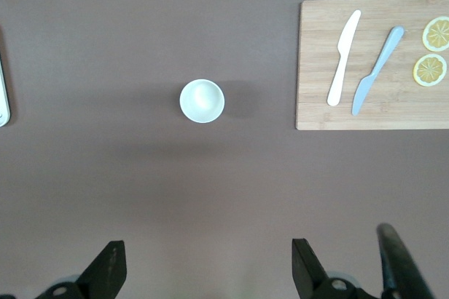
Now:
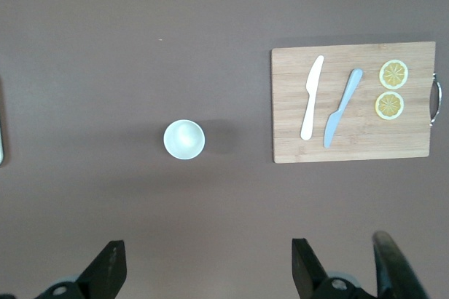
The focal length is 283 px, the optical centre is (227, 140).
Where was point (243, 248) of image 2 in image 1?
[258, 216]
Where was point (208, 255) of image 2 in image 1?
[222, 222]
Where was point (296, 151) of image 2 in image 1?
[321, 118]
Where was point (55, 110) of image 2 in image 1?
[61, 66]
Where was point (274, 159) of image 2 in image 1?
[296, 126]
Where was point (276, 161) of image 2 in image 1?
[298, 128]
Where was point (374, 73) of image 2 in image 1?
[417, 32]
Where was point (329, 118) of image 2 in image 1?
[360, 82]
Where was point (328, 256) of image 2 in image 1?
[345, 227]
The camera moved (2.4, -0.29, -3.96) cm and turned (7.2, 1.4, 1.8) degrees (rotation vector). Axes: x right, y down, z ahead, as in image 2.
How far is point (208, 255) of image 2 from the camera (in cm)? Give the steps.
Match in image 1: (222, 222)
Lens distortion: small
Without the rotation = (222, 222) rotated by (-7.2, -1.4, -1.8) degrees = (218, 263)
Disparity in x = 218 - 208 = 10 px
Pixels from centre = 218 - 227 = -9 px
Depth = (focal length × move right - pixels from centre × move ahead) / disparity = (283 × 2.4 - (-9) × (-3.96)) / 10 = (679.2 - 35.64) / 10 = 643.56 / 10 = 64.4 cm
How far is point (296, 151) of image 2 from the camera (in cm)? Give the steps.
Match in image 1: (321, 118)
Lens distortion: small
Without the rotation = (321, 118) rotated by (-7.2, -1.4, -1.8) degrees = (313, 151)
Disparity in x = 313 - 296 = 17 px
Pixels from centre = 313 - 227 = 86 px
Depth = (focal length × move right - pixels from centre × move ahead) / disparity = (283 × 2.4 - 86 × (-3.96)) / 17 = (679.2 - (-340.56)) / 17 = 1019.76 / 17 = 60.0 cm
